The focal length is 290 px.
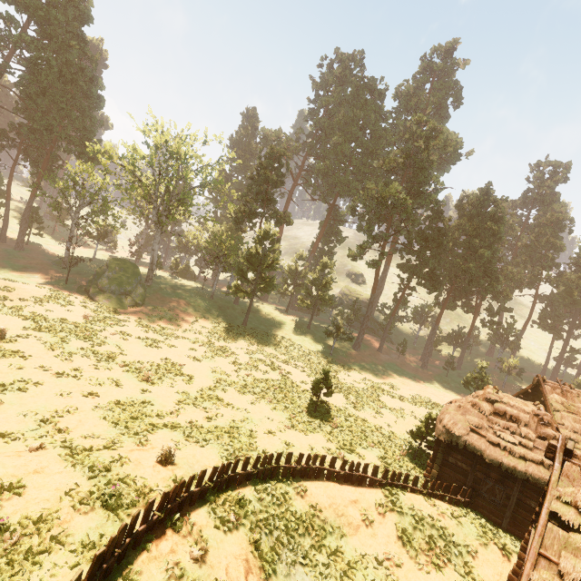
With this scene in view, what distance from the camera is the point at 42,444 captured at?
34.3 ft

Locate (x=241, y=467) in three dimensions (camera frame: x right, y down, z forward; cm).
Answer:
(-207, 751, 1236)

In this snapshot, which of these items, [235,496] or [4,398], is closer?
[235,496]

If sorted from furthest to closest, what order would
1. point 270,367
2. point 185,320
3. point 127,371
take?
point 185,320, point 270,367, point 127,371

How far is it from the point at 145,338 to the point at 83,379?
965cm

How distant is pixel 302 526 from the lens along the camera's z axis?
40.8 feet

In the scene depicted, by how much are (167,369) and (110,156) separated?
93.5ft

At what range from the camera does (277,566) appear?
10602 mm

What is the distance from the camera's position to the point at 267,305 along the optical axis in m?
54.7

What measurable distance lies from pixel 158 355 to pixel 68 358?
662 centimetres

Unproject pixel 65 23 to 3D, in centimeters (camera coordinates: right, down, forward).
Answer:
(-3118, -3710, 4031)

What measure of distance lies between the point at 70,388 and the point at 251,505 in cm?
1133

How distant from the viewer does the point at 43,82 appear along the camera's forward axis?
119 ft

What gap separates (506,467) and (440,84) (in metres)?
67.0

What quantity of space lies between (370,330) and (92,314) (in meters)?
46.8

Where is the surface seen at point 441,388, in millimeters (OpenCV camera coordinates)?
(21837, 14230, 41969)

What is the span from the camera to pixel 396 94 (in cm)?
5825

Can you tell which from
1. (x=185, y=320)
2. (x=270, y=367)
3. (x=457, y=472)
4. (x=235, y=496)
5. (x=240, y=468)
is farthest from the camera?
(x=185, y=320)

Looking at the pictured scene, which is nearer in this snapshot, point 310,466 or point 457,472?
point 310,466

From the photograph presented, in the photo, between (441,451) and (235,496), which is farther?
(441,451)

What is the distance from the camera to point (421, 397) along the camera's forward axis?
32.8 m

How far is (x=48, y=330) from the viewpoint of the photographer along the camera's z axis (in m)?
20.8

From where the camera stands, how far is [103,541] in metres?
7.73
